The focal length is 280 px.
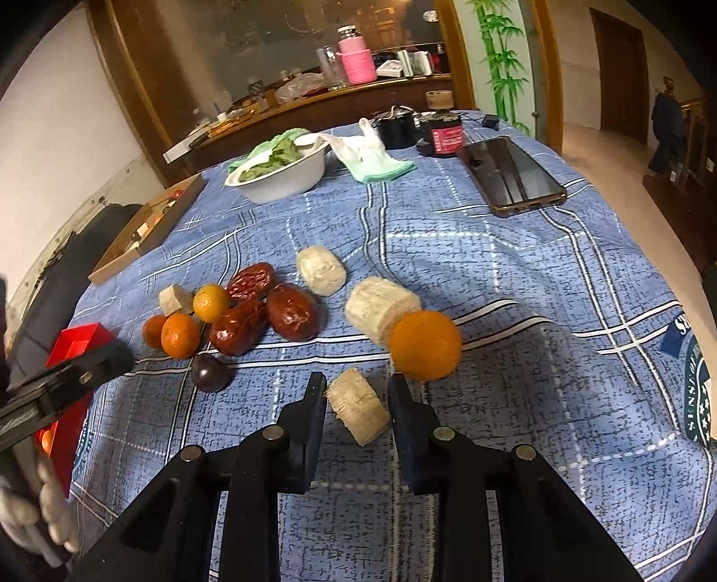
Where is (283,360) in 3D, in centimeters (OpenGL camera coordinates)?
(-4.4, -3.2, -16.7)

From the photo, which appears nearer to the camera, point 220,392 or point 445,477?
point 445,477

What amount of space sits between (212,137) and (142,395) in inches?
39.25

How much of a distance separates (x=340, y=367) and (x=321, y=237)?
11.0 cm

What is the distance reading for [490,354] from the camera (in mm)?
125

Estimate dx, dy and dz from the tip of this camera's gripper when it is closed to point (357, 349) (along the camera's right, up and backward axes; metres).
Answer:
(0.001, 0.013, -0.029)

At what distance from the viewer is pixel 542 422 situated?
96 mm

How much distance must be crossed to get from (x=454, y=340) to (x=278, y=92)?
1.078 m

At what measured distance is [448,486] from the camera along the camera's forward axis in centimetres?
5.5

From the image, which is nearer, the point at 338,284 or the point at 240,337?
the point at 240,337

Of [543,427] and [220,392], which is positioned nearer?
[543,427]

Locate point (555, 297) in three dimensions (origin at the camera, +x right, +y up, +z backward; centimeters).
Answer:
(12.4, 0.7, -13.6)

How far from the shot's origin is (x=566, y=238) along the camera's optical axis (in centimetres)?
13.8

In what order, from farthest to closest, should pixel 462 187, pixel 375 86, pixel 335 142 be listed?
1. pixel 375 86
2. pixel 335 142
3. pixel 462 187

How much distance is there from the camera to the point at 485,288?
0.421 ft

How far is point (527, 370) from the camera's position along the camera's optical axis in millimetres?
106

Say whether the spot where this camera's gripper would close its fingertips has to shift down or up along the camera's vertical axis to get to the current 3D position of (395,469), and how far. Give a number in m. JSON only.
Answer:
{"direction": "down", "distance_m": 0.037}

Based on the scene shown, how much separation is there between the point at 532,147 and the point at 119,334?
1.830 ft

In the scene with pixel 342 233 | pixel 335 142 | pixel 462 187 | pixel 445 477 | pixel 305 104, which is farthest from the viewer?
pixel 305 104

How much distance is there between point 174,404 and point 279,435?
0.485 feet

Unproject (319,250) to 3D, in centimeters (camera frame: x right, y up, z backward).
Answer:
(-2.5, 4.1, -19.0)

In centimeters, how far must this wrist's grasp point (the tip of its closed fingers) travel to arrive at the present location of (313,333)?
4.8

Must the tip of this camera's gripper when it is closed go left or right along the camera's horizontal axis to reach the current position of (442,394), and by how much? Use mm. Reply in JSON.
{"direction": "right", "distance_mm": 42}

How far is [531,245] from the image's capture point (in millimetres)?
157

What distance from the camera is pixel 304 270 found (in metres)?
0.185

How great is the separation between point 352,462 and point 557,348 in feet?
0.349

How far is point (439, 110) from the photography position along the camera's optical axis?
261 millimetres
